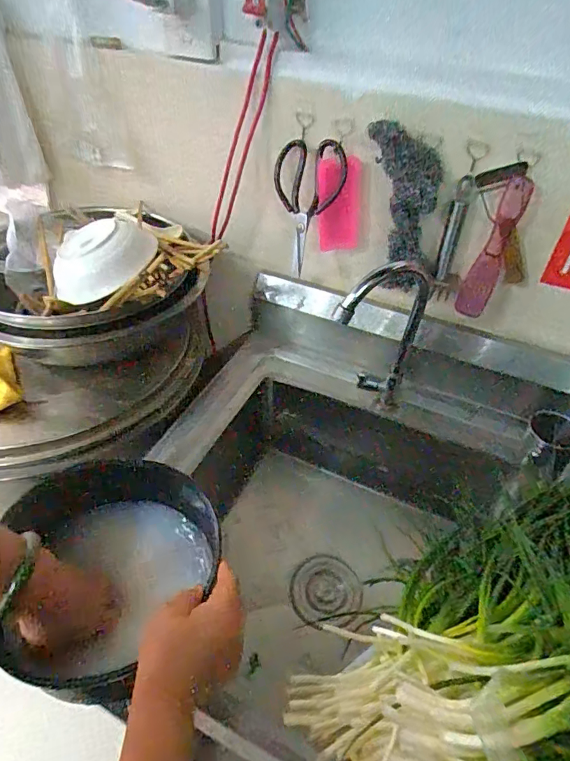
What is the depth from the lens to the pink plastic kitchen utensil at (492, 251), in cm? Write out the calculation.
Opposite edges: (527, 176), (464, 316)
Actual span across the view ≈ 21.3 cm
Apparent span = sqrt((527 - 464)^2 + (316 - 176)^2) = 154 px
Focal length ≈ 470 px
Depth = focal length * actual span / apparent span = 470 * 21.3 / 154 = 65.0 cm
